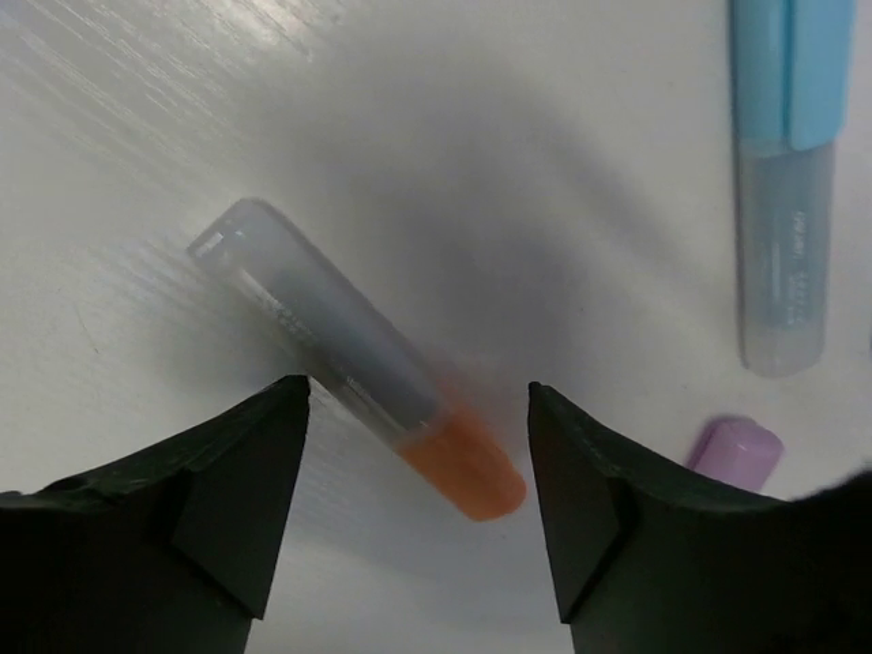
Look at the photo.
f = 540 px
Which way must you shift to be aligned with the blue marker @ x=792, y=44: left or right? Right
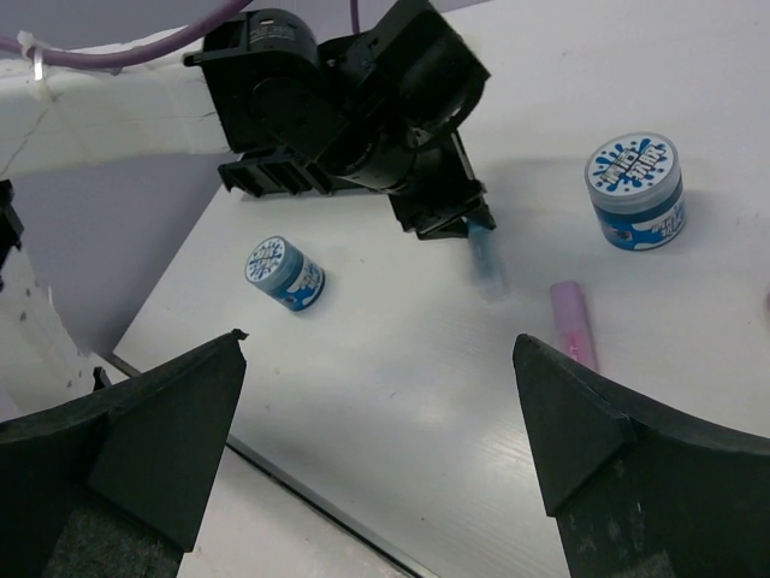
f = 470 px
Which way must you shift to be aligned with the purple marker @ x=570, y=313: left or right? Right
